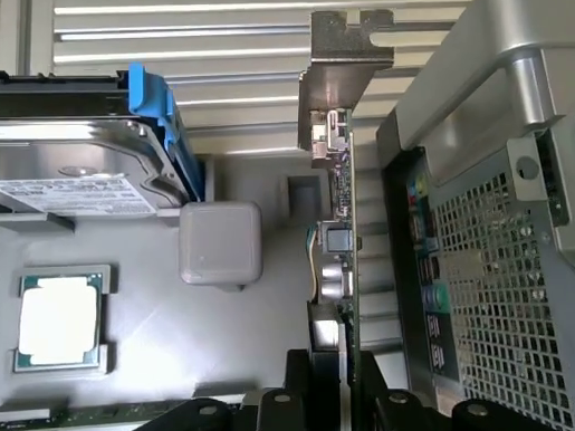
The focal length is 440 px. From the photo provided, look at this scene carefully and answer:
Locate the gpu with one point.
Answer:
[338,246]

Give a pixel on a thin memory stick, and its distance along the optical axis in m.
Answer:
(75, 417), 0.250 m

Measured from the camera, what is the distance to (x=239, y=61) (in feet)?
1.06

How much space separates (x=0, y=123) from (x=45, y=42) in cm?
21.0

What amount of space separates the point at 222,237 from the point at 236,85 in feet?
0.65

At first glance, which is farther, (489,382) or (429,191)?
(429,191)

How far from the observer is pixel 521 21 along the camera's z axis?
6.13 inches

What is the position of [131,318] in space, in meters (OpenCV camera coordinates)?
(-0.097, 0.064, 0.275)

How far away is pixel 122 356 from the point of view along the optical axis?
0.27 meters

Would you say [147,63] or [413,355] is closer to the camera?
[413,355]

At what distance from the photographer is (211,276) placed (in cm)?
15.1

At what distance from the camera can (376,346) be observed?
28.9cm

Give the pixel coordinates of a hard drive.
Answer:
[64, 166]

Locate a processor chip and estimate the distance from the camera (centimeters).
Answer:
[59, 318], 25.9 centimeters

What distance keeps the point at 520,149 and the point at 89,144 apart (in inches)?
6.19

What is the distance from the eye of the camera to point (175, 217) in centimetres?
25.9

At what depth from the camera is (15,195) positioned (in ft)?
0.69

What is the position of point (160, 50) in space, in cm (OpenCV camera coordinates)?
(-9.4, -12.2, 32.2)

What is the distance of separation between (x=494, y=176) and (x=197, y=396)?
0.20 metres

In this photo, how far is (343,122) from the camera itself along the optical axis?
0.15 metres

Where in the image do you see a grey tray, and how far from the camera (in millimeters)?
[143, 373], 269 millimeters

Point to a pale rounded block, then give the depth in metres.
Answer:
(220, 243), 0.152 metres

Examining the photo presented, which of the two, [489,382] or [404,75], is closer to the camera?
[489,382]
